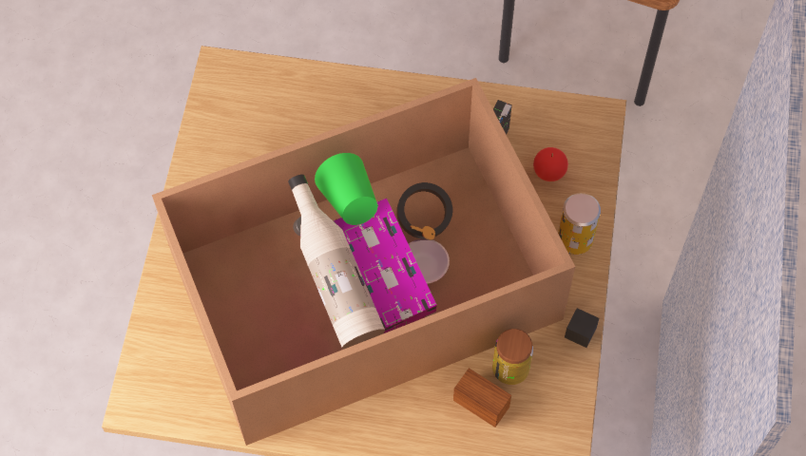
The cup at (347, 187) is how far from the surface at (203, 236)?
Answer: 0.33 m
Distance, the cube at (582, 328) to the bottle at (335, 271)?
Answer: 0.46 m
How far does the cube at (582, 328) lie from the point of view of this shot?
Answer: 2.54 m
Work out how far the cup at (347, 187) is from the camera's viewpoint.
Answer: 2.46 m
